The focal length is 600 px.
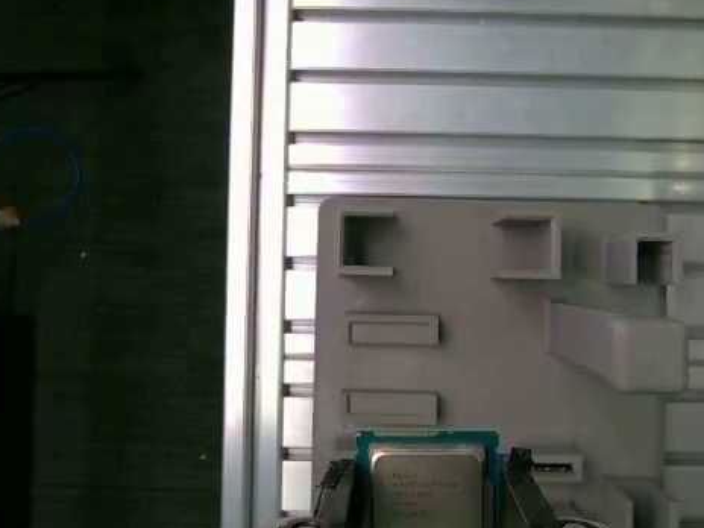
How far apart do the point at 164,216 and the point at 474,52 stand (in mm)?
1000

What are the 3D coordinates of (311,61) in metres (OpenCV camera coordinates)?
(-0.026, -0.131, 0.387)

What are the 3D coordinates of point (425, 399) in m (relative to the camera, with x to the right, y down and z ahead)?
(0.045, 0.082, 0.362)

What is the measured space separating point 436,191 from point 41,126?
1.172 meters

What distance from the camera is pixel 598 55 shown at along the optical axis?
1.224 ft

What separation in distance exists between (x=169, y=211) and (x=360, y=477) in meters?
1.186

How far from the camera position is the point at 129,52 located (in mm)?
1273

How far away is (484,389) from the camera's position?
1.214ft

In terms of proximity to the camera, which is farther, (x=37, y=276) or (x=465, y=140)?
(x=37, y=276)

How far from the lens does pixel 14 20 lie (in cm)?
129.6

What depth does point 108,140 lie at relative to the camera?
1.276 m

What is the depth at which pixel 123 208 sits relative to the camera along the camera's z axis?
127.1cm

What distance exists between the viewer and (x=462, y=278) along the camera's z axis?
0.371 metres

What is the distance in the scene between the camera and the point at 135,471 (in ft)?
4.125

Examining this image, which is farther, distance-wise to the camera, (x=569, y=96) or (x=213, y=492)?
(x=213, y=492)

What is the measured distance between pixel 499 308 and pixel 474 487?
0.760ft

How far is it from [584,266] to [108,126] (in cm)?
115.5

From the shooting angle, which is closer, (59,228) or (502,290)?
(502,290)

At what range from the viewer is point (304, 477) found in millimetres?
383

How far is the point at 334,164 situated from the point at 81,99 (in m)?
1.090

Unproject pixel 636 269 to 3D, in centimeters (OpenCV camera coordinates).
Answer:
(15.9, 0.3, 32.5)
